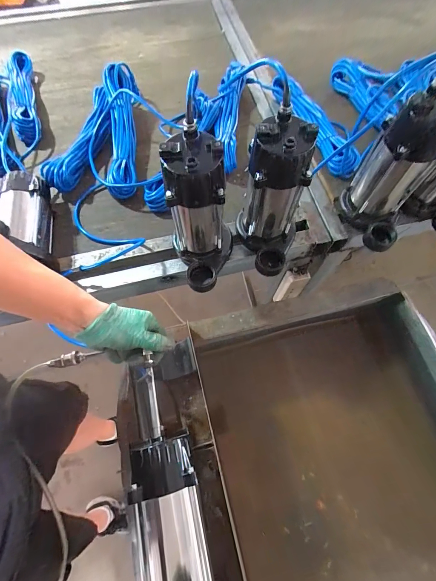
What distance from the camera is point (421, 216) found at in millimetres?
609

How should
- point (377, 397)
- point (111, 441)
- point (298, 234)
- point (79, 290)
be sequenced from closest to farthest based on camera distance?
point (79, 290) → point (298, 234) → point (377, 397) → point (111, 441)

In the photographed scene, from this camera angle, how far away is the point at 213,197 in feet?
1.310

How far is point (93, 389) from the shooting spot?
124.4 centimetres

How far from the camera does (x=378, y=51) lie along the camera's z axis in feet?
3.119

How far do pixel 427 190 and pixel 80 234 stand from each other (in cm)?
73.6

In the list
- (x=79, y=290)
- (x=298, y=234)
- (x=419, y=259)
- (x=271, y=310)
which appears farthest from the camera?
(x=419, y=259)

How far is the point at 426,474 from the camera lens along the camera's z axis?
1.897 ft

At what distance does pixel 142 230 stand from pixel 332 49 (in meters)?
0.913

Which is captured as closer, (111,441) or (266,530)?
(266,530)

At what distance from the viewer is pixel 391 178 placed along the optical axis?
0.527 m

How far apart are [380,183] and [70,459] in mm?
1442

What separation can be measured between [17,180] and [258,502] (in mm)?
858

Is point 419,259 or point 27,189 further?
point 419,259

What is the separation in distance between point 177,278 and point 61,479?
1.108 m

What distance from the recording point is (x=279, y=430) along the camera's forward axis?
705 mm

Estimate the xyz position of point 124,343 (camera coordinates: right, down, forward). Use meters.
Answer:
(-0.137, 0.078, 0.406)

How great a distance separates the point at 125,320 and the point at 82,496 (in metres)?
1.109

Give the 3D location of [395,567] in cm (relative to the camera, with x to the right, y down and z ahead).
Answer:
(34.7, 54.2, 54.2)

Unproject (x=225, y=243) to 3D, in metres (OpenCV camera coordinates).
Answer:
(0.016, -0.096, 0.566)

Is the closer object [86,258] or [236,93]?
[86,258]

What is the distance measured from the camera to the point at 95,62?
86.6 cm

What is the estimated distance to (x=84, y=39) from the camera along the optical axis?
0.934 meters
